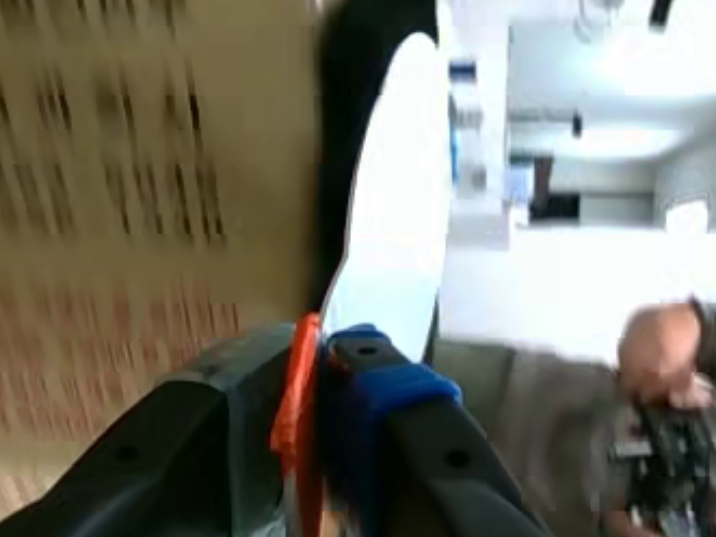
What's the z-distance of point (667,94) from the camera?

It's about 2.611 m away.

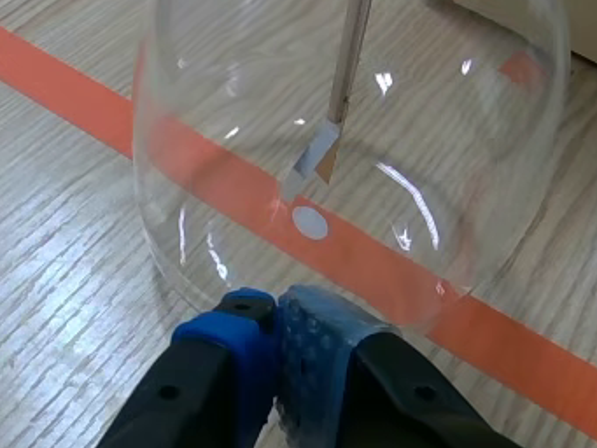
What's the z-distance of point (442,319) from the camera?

It's about 0.190 m away.

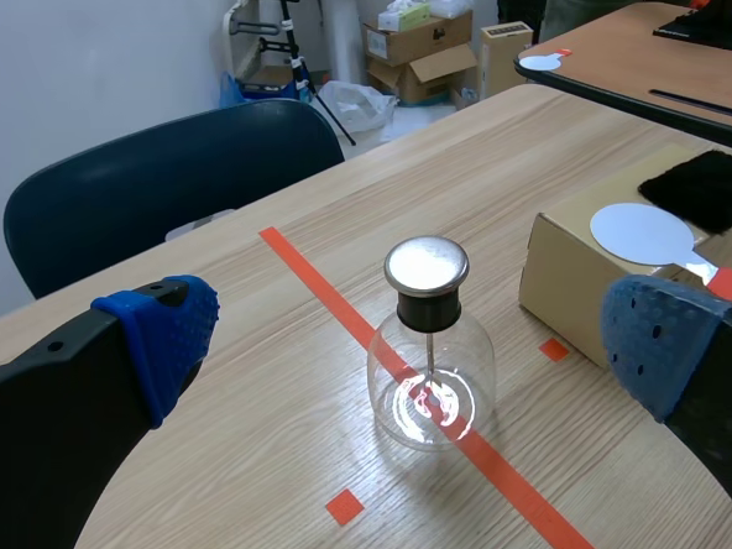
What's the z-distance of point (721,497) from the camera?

It's about 0.316 m away.

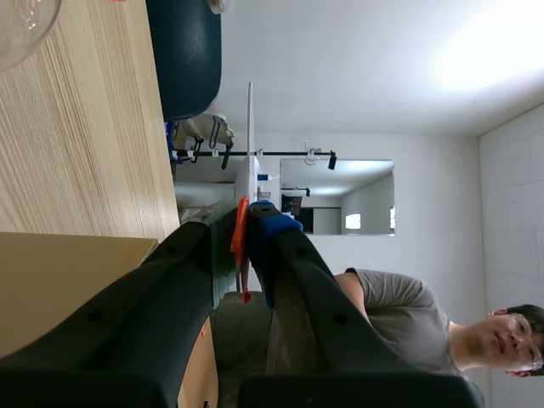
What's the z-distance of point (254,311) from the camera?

It's about 1.110 m away.

